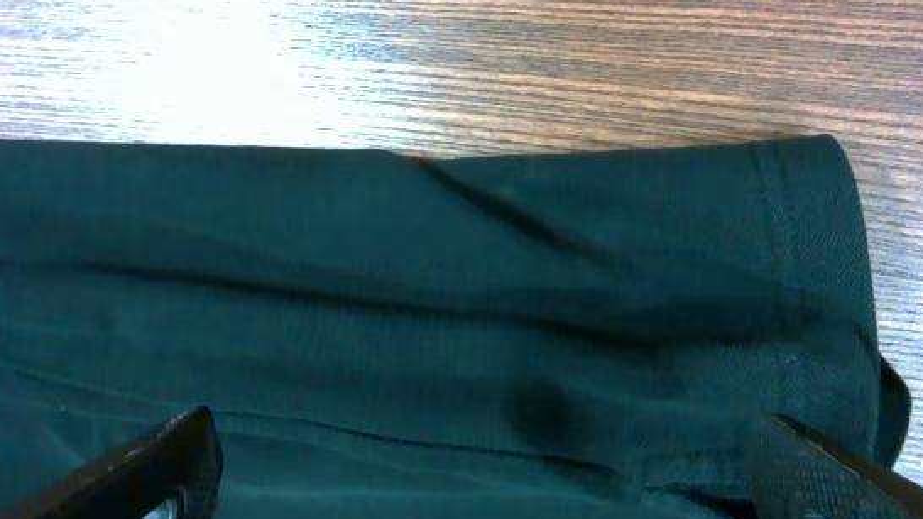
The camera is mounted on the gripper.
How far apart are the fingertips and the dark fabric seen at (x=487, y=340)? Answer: The gap from the gripper tips to the dark fabric seen at (x=487, y=340) is around 71 mm.
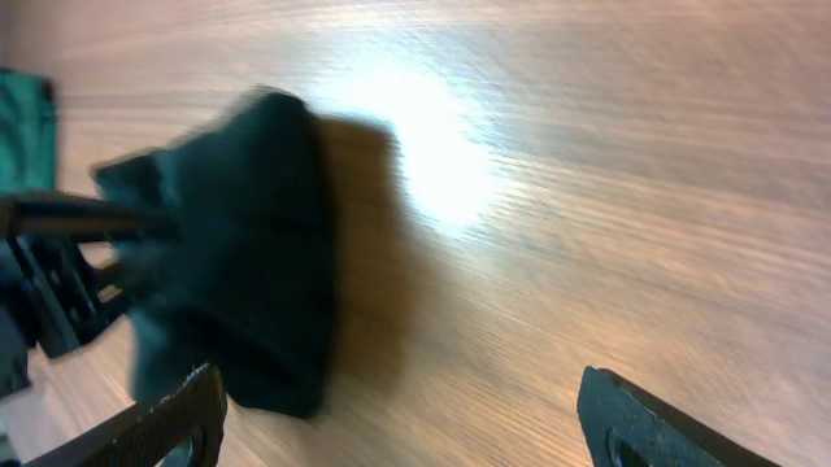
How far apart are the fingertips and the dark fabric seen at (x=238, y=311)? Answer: The gap from the gripper tips to the dark fabric seen at (x=238, y=311) is around 151 mm.
